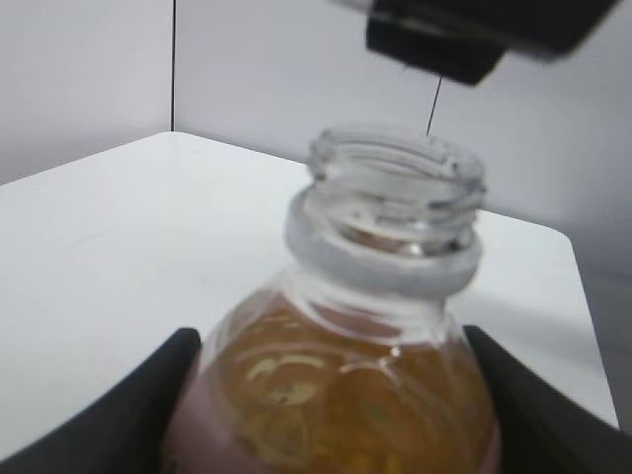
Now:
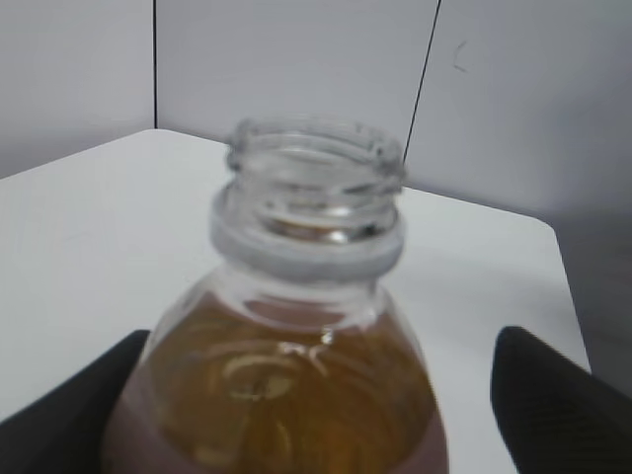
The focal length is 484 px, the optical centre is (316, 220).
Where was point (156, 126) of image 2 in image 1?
[173, 129]
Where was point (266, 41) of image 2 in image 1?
[283, 47]
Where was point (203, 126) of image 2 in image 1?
[219, 130]
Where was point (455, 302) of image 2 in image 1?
[470, 312]
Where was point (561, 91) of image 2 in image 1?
[579, 101]
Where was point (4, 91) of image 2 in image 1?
[26, 92]
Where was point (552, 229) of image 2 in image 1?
[568, 239]
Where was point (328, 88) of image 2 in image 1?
[344, 94]
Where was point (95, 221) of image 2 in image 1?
[113, 223]
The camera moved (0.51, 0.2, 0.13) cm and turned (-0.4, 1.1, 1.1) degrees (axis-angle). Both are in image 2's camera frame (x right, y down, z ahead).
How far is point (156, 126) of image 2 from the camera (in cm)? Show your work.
Same point in image 1: (173, 129)
Lens distortion: small
Without the rotation = (173, 129) rotated by (0.4, -1.1, -1.1) degrees = (161, 128)
Disparity in x = 161 − 156 = 5 px, too small to triangulate
Estimated depth ≈ 70.2 cm
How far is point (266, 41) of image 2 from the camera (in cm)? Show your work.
Same point in image 1: (283, 47)
Lens distortion: small
Without the rotation = (283, 47) rotated by (0.4, -1.1, -1.1) degrees = (270, 44)
Disparity in x = 270 − 266 = 4 px, too small to triangulate
Estimated depth ≈ 59.3 cm
